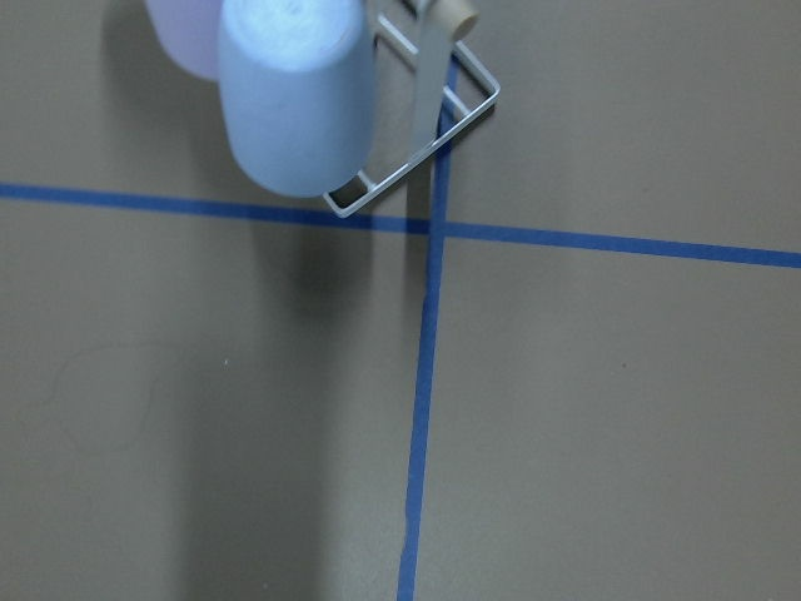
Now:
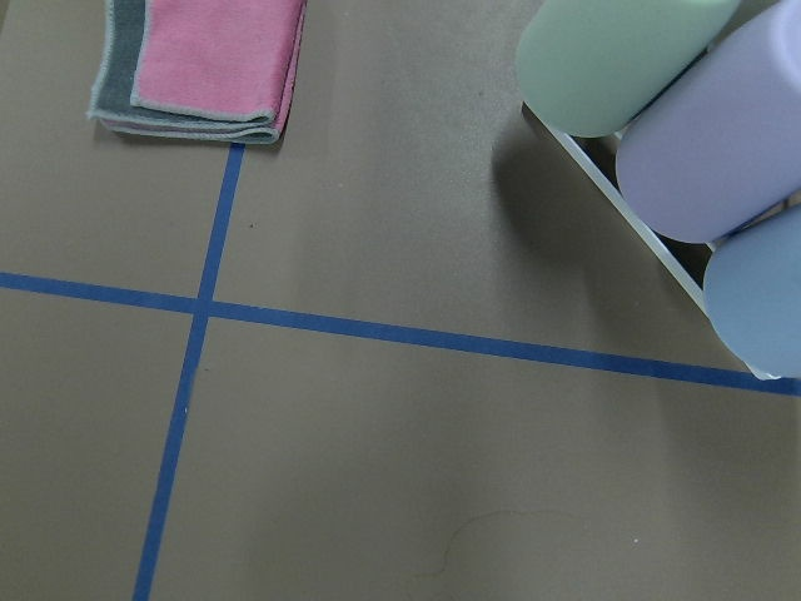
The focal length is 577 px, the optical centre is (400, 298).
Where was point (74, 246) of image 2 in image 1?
out of view
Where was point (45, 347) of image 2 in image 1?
out of view
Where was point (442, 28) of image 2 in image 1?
out of view
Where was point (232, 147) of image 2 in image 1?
out of view
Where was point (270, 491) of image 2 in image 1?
out of view
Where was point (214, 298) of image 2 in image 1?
out of view
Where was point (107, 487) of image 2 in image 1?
out of view
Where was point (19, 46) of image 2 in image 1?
out of view
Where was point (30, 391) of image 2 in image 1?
out of view
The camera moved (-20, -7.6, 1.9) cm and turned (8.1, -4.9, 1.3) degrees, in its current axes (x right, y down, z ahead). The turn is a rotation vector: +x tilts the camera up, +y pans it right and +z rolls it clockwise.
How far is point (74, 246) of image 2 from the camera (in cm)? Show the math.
In image 1: out of view, so can't triangulate
Depth ≈ 38.5 cm
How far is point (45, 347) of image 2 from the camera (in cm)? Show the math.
In image 1: out of view, so can't triangulate
Depth ≈ 37.4 cm
